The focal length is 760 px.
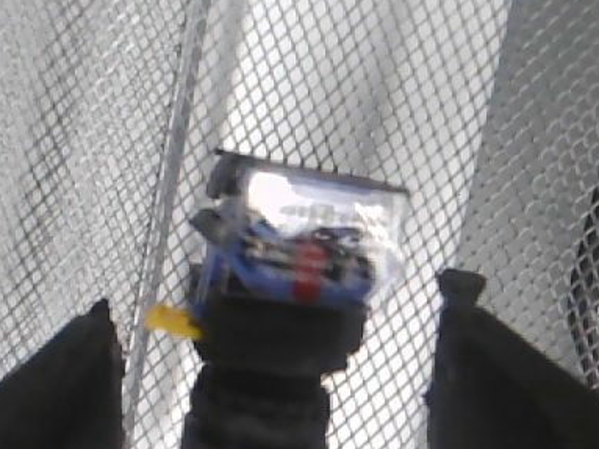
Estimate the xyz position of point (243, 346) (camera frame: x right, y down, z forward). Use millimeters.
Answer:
(-11, 24, 154)

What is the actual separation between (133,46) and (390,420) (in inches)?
6.22

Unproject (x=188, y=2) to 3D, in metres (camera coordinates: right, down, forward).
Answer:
(-0.038, -0.077, 0.260)

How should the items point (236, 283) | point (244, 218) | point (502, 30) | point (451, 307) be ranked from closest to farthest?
point (451, 307) → point (236, 283) → point (244, 218) → point (502, 30)

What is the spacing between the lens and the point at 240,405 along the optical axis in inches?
5.97

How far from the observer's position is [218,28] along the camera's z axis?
26.1 centimetres

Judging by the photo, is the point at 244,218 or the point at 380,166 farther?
the point at 380,166

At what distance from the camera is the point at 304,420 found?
0.503ft

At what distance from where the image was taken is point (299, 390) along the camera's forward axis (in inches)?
6.08

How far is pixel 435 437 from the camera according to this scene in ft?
0.375

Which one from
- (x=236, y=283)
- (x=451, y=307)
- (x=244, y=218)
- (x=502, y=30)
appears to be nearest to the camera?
(x=451, y=307)

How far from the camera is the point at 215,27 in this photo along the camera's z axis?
261mm

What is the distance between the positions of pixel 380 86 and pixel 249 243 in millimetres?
106

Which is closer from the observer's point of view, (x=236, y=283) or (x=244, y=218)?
(x=236, y=283)

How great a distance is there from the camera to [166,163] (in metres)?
0.268

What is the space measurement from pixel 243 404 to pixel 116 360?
0.049 m

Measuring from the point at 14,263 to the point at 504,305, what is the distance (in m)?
0.173

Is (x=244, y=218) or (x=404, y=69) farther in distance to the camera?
(x=404, y=69)

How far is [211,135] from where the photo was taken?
10.46 inches

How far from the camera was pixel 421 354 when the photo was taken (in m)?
0.269

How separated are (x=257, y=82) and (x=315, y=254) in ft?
0.347

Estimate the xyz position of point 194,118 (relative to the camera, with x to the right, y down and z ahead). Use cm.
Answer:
(-3.7, -3.7, 26.5)

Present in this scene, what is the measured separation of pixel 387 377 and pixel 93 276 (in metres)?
0.111
